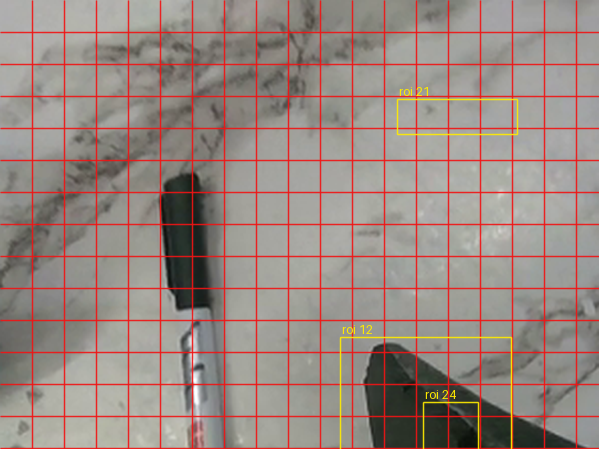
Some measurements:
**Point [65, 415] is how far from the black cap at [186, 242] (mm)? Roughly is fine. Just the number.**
70

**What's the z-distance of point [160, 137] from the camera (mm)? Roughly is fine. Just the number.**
255

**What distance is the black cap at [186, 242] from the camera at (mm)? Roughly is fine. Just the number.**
240

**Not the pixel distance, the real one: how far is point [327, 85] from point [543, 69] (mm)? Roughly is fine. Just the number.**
61

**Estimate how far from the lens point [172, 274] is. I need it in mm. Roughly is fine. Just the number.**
241

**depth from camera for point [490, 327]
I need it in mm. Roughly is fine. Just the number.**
228

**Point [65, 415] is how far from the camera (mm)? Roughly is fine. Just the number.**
246

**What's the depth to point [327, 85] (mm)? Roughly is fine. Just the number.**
248

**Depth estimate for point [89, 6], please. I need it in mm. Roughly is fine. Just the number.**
268

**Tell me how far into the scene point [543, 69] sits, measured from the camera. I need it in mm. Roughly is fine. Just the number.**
237

